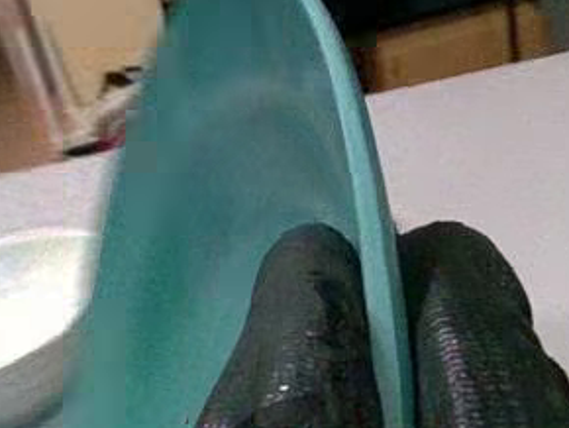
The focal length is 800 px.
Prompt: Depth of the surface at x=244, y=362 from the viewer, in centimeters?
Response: 7.2 cm

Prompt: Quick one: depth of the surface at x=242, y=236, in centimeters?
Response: 19.6 cm

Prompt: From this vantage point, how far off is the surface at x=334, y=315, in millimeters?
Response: 73 mm

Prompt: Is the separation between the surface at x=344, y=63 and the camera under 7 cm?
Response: nope

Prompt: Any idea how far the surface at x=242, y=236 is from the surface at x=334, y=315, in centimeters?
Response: 12.4 cm

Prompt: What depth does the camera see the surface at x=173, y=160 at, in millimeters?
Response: 207 mm

